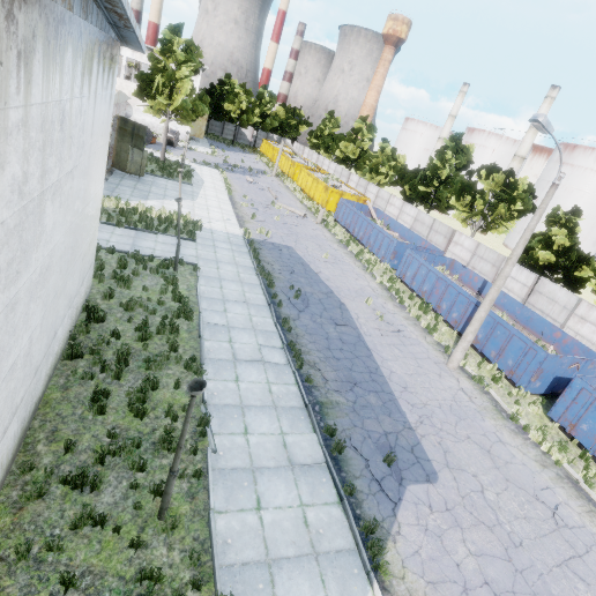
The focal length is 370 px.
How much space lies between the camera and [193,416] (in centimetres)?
992

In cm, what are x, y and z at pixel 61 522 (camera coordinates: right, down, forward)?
(-420, 398, 697)

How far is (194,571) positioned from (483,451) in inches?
378

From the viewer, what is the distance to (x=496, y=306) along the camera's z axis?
2308 cm

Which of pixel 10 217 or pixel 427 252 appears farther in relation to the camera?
pixel 427 252

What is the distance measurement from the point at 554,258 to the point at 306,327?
2093 centimetres

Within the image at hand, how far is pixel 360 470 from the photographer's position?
10070 millimetres

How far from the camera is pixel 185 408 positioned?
388 inches

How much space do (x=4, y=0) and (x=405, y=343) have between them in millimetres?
16825

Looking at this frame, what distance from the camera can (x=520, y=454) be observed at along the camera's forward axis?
1280cm

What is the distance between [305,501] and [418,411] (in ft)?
19.6

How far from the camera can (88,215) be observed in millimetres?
10141

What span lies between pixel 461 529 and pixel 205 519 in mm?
6273

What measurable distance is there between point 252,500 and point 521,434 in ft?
35.3

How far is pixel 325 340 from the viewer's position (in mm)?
15426

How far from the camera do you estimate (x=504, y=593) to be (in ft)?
27.4

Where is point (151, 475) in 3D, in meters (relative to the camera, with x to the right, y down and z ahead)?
(-3.10, 3.75, 8.22)

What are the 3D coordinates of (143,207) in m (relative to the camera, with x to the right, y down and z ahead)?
(-9.08, -5.41, 21.75)

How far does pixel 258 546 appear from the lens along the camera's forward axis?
25.0ft

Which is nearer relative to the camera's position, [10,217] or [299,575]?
[10,217]

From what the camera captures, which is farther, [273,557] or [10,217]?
[273,557]

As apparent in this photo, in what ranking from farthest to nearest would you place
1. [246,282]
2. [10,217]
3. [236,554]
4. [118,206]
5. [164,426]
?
1. [118,206]
2. [246,282]
3. [164,426]
4. [236,554]
5. [10,217]

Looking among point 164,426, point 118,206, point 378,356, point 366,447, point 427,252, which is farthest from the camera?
point 427,252
